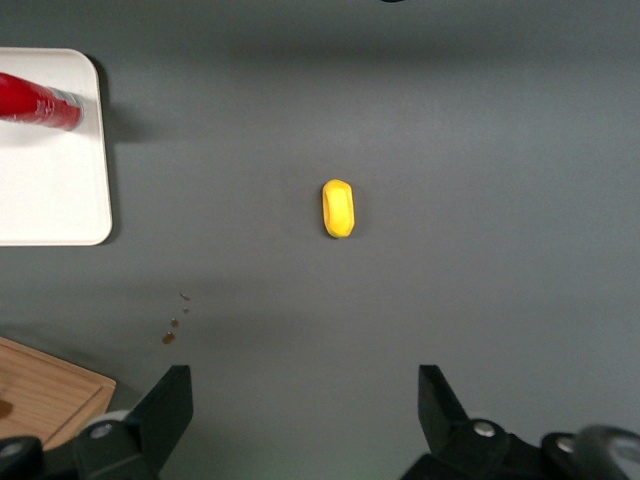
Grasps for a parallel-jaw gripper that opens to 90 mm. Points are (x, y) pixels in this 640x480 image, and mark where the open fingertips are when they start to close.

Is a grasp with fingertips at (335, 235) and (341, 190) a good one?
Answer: No

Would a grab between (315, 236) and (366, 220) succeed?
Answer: Yes

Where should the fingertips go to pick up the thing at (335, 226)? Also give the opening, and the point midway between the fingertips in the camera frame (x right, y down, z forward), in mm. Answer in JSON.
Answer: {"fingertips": [[316, 209], [358, 206]], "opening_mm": 62, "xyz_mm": [19, -47, 559]}

